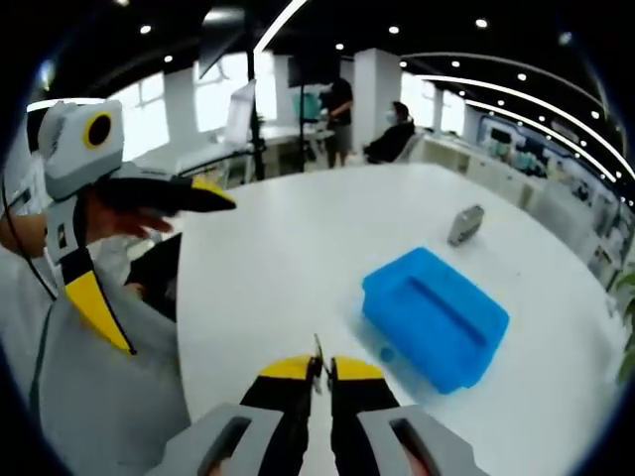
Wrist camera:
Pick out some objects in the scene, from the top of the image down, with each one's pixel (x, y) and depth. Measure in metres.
- white chair: [404, 157]; 1.699 m
- blue plastic tray: [446, 326]; 0.231 m

